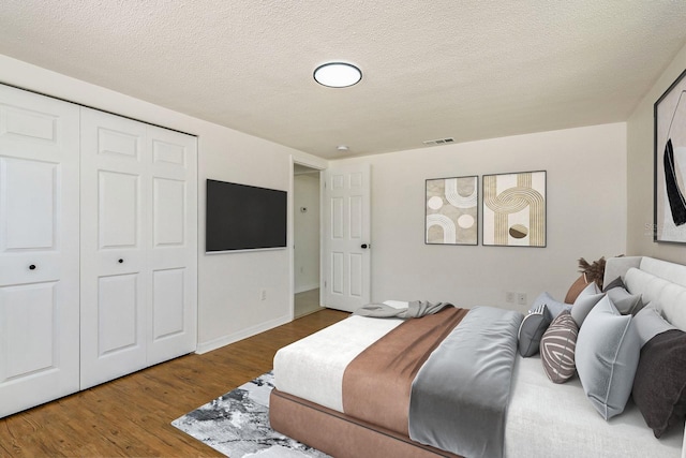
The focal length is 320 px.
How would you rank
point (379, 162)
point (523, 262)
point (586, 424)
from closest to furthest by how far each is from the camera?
point (586, 424), point (523, 262), point (379, 162)

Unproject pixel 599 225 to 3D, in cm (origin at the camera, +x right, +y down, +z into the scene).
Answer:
(271, -3, 341)

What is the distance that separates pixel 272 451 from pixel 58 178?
235 cm

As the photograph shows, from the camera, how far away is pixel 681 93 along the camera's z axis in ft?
6.23

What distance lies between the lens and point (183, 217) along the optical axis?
3.12 meters

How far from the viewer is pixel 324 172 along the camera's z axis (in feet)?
16.5

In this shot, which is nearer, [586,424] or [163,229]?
[586,424]

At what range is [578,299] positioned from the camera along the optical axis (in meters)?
1.84

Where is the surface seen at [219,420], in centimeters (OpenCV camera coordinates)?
(-79, 122, 205)

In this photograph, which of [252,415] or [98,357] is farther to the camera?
[98,357]

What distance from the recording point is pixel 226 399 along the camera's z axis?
7.55ft

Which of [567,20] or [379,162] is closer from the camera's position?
[567,20]

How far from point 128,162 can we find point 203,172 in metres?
0.70

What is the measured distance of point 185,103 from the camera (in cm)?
283

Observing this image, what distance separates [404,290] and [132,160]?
137 inches

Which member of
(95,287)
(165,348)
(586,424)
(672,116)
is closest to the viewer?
(586,424)

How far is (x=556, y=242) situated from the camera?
11.8 feet

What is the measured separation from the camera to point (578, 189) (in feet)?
11.5

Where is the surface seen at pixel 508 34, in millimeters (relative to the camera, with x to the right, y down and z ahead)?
(917, -1074, 1788)

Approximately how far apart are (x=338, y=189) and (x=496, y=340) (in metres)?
3.44

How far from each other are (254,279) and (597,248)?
3.79 meters

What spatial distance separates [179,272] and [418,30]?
2.82 meters

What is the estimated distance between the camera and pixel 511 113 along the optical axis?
9.92 ft
